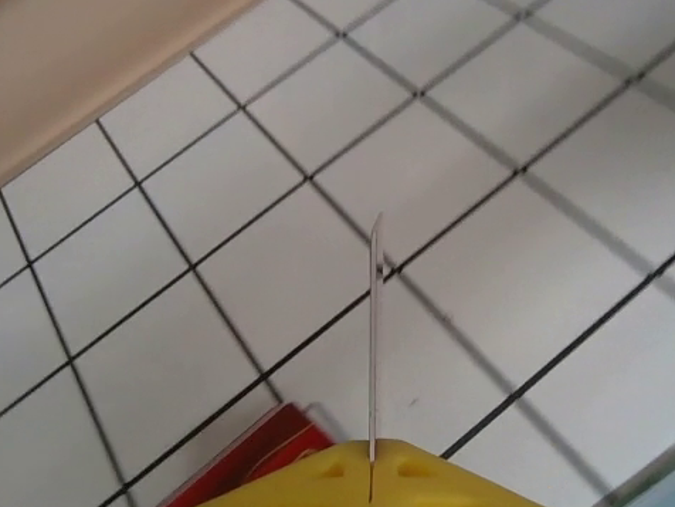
- the point at column 586, row 469 or the point at column 236, row 398 farther away: point at column 236, row 398
- the point at column 285, row 213-the point at column 424, row 10 closer to camera: point at column 285, row 213
- depth of the point at column 101, row 138 (centimetres): 47.9
- the point at column 550, row 16 z-depth (centimetres): 40.0
